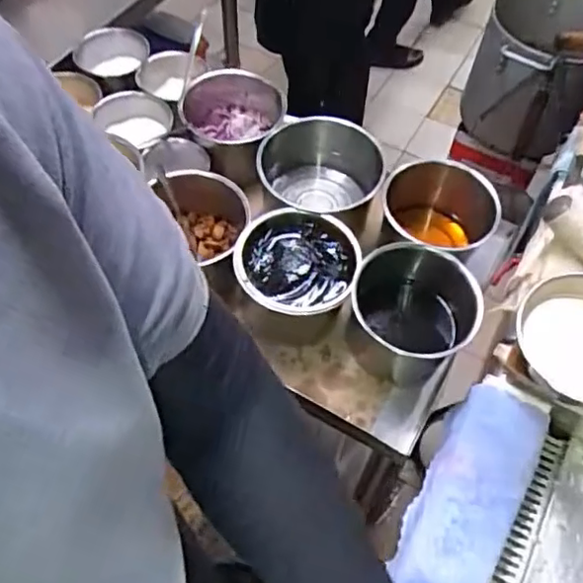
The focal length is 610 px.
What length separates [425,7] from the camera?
2.525m

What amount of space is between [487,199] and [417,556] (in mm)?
491

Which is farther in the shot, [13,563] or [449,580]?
[449,580]

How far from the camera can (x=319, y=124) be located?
0.933 meters

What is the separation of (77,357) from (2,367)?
0.107ft

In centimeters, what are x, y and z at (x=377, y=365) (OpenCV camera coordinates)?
(11.6, 9.9, 82.1)

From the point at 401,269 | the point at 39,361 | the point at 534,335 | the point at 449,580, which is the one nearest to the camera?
the point at 39,361

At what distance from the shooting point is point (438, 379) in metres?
0.809

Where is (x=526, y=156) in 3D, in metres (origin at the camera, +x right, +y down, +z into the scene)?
(0.632, -0.363, 1.649)

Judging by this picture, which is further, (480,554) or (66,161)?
(480,554)

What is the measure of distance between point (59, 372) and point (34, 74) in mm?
114

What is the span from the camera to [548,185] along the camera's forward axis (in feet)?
3.364

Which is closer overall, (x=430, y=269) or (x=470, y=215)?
(x=430, y=269)

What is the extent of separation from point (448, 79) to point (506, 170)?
108.9 cm

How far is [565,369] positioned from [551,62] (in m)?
0.945

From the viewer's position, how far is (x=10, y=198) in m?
0.213

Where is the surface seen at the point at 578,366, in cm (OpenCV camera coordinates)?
(33.0, 8.6, 70.5)

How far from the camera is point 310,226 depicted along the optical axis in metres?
0.808

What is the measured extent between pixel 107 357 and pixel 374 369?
60.3 cm

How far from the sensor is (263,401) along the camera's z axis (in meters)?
0.416

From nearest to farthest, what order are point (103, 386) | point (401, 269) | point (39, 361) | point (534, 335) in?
point (39, 361), point (103, 386), point (534, 335), point (401, 269)

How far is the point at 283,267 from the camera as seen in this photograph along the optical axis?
78.3 cm

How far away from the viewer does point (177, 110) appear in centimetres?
92.6
